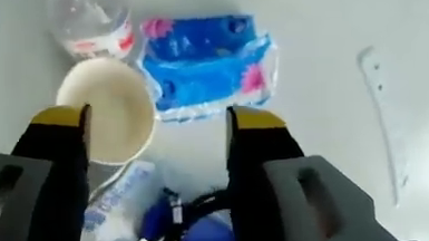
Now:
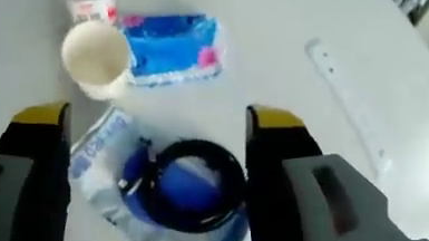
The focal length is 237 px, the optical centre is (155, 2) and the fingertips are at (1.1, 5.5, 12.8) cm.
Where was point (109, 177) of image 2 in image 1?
[127, 228]
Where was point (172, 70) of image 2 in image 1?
[208, 101]
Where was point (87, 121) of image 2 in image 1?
[98, 178]
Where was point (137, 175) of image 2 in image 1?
[159, 233]
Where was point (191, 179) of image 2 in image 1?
[218, 231]
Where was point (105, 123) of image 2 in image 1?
[121, 177]
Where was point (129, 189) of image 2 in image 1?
out of view
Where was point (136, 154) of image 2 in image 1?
[159, 204]
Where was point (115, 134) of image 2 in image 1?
[134, 186]
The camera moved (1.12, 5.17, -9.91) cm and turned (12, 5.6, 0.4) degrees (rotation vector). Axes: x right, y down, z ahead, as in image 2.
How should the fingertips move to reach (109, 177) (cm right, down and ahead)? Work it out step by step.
In image 1: (127, 228)
Lens distortion: too large to triangulate
Depth ≈ 19.0 cm
Right of the camera ≈ -4.7 cm
Down from the camera ≈ 17.9 cm
From the fingertips = (right, down, depth) - fingertips = (-4.7, 17.9, 19.0) - (1.1, 5.5, 12.8) = (-5.8, 12.4, 6.2) cm
Between the fingers? no
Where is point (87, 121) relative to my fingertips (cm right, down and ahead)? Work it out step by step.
In image 1: (98, 178)
Lens distortion: too large to triangulate
Depth ≈ 23.9 cm
Right of the camera ≈ -7.8 cm
Down from the camera ≈ 13.5 cm
From the fingertips = (right, down, depth) - fingertips = (-7.8, 13.5, 23.9) - (1.1, 5.5, 12.8) = (-8.9, 8.0, 11.1) cm
Between the fingers? no
